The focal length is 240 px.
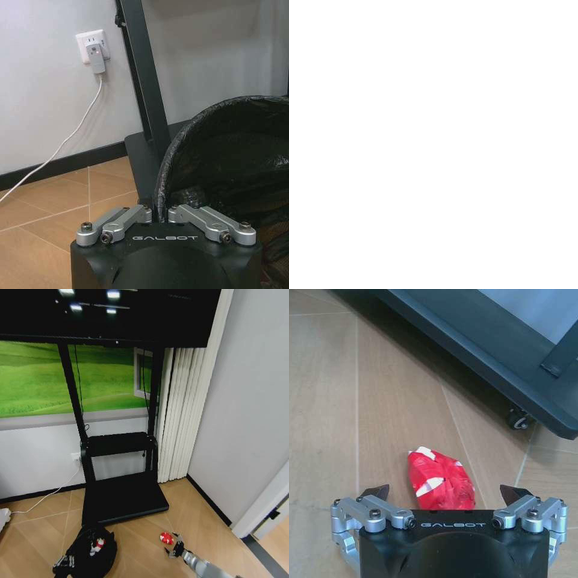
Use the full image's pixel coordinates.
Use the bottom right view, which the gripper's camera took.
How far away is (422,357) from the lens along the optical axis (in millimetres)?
440

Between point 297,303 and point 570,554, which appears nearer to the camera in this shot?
point 570,554

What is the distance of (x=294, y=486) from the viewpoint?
0.192 m

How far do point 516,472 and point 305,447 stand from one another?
0.268m

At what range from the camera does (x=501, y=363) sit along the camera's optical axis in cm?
34.3

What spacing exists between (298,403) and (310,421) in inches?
1.10

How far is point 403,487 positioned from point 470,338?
253 millimetres

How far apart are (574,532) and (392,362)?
361mm

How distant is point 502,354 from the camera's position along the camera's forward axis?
0.374 metres

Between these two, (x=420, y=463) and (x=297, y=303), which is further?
(x=297, y=303)

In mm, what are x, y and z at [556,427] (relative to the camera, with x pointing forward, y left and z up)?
(314, -166, 8)

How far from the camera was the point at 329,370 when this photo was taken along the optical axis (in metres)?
0.304

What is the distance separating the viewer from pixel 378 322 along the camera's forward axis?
1.498ft

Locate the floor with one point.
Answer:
[304,409]

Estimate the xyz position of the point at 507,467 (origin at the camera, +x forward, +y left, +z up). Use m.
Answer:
(0.334, -0.105, -0.048)

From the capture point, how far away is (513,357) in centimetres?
39.1

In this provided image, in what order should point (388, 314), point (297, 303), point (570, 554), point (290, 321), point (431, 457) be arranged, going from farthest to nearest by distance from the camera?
point (388, 314), point (297, 303), point (290, 321), point (570, 554), point (431, 457)

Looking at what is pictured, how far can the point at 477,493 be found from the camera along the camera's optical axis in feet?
0.906
